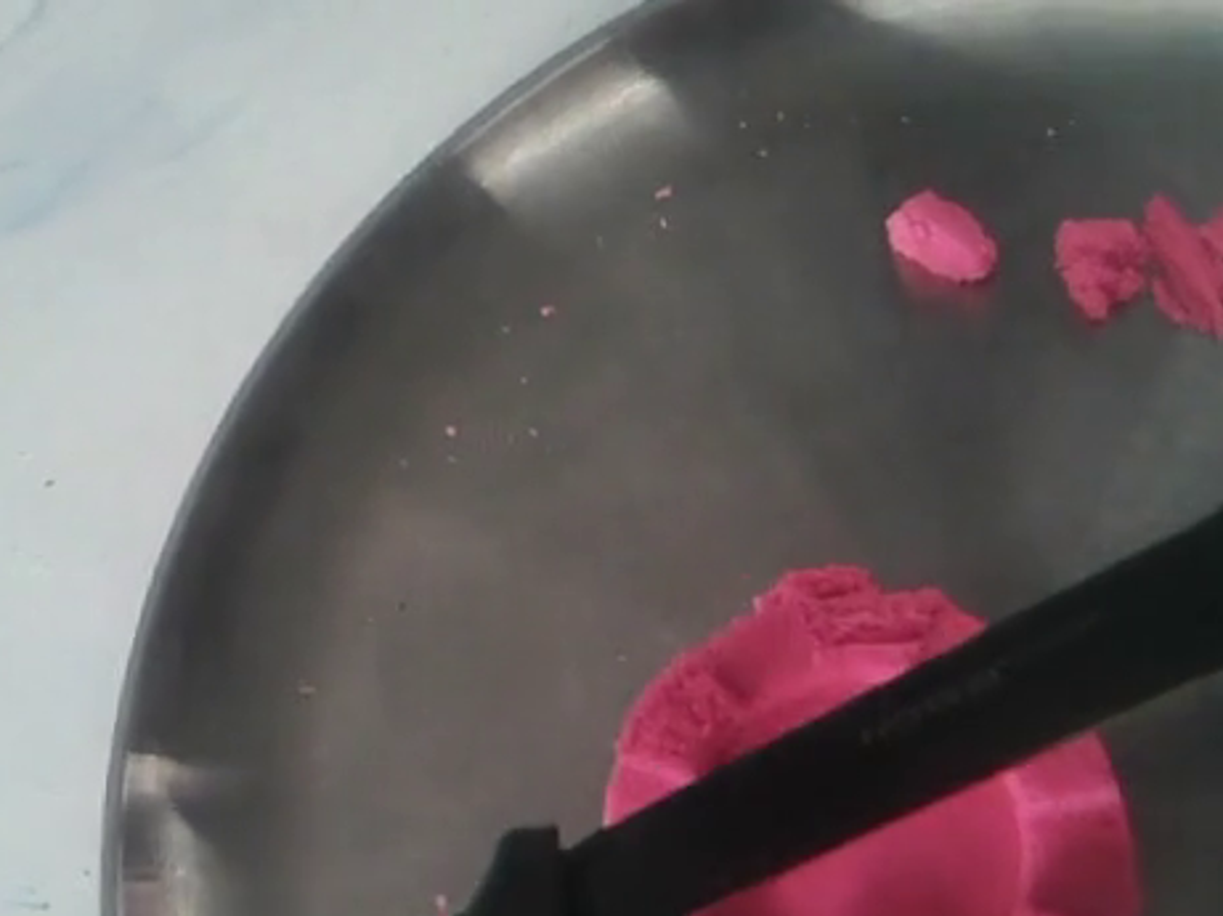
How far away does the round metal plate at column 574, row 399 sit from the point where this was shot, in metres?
0.212 metres.
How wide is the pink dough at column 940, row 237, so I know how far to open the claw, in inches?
0.4 inches.
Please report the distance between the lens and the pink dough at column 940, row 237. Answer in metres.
0.195 metres.
